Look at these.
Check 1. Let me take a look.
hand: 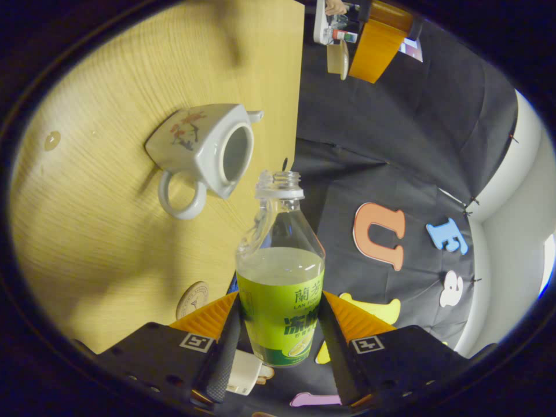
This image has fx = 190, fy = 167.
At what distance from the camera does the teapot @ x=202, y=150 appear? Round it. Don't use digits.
four inches
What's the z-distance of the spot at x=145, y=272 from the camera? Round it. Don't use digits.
six inches
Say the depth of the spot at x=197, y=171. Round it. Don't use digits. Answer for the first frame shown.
four inches
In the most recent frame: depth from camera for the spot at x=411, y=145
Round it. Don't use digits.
thirty inches
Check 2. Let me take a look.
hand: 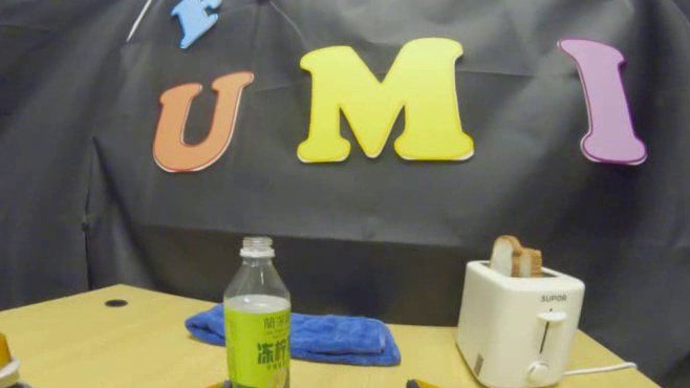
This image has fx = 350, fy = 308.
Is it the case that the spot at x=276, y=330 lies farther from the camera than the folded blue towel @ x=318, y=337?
no
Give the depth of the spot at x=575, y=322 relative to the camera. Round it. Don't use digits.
twelve inches
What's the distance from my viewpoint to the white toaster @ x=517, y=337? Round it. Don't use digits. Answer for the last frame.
thirteen inches
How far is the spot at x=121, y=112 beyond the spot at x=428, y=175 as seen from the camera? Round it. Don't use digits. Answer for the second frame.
fifteen inches
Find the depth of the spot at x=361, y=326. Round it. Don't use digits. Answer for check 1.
three inches
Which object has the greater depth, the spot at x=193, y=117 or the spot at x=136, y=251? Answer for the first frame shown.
the spot at x=136, y=251
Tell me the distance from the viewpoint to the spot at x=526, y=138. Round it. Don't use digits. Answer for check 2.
twenty-two inches
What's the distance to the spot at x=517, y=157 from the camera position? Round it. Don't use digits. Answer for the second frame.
twenty-two inches
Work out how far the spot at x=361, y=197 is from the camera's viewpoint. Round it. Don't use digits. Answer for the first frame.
thirty-three inches
